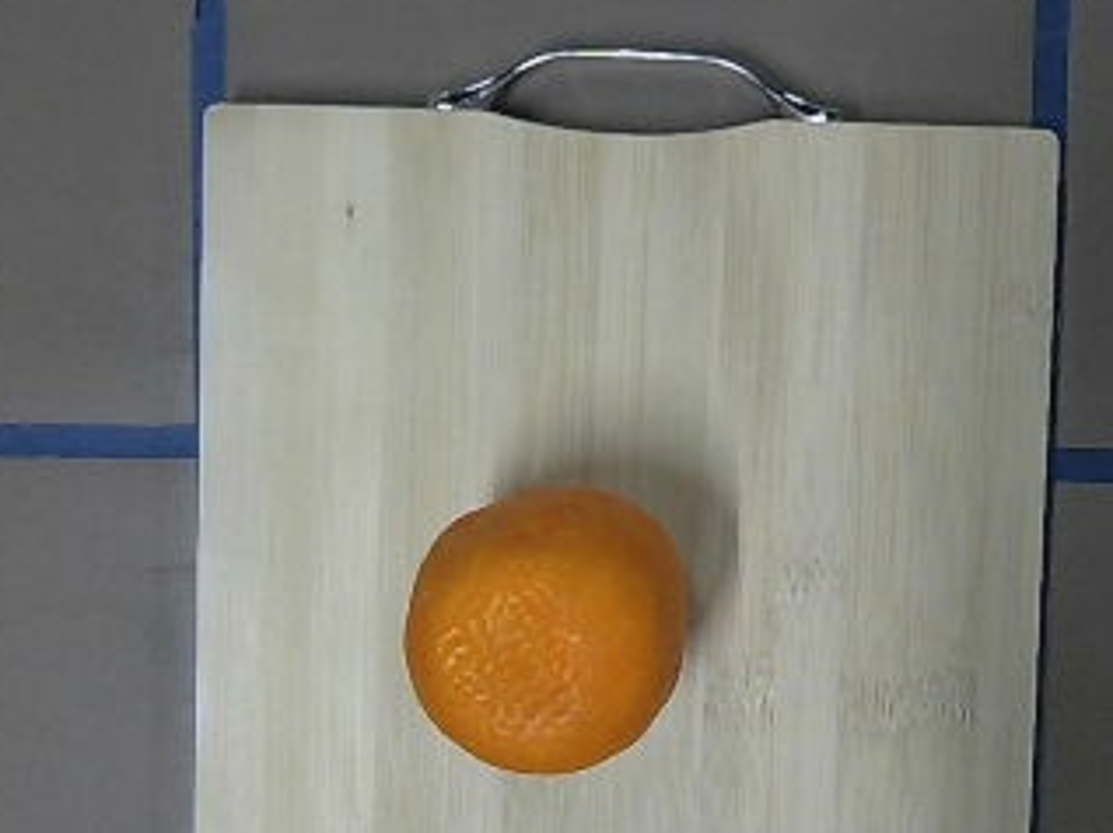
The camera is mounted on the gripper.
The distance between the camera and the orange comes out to 39.5 centimeters.
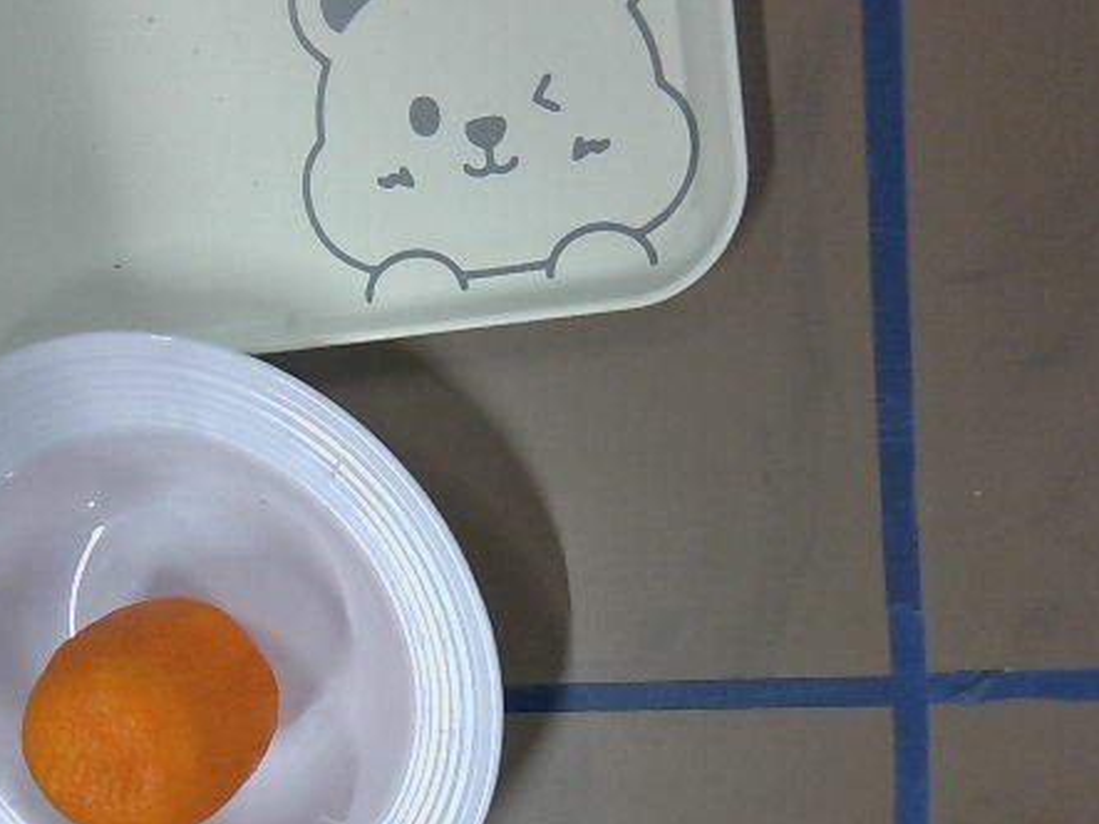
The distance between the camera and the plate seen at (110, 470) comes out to 36.5 centimeters.
